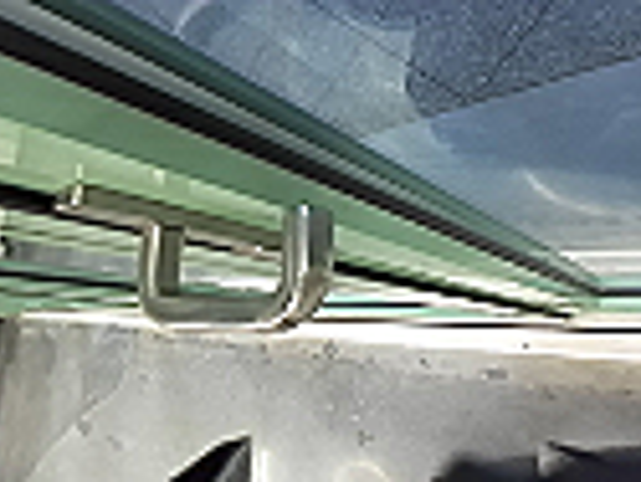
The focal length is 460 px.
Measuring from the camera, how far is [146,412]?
218.2 centimetres

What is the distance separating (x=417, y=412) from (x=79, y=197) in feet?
4.046

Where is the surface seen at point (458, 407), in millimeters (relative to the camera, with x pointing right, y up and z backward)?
(363, -438, -1208)

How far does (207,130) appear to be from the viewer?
0.194 meters

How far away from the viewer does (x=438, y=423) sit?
1.237 m

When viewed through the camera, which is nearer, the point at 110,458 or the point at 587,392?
the point at 587,392

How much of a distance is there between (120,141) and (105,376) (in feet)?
8.785

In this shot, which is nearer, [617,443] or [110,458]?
[617,443]

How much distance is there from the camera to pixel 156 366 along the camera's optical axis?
2210 mm

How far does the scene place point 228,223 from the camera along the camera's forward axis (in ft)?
0.939

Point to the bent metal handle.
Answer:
[223,310]

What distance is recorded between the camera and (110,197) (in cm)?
23.3

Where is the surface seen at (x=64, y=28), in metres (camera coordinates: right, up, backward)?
(-0.081, 0.067, -0.148)

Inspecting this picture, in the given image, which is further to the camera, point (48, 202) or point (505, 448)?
point (505, 448)

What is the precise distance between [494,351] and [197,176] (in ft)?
3.691

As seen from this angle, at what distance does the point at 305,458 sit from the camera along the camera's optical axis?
4.981ft

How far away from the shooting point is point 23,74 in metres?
0.147

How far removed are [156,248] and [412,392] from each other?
1181 mm
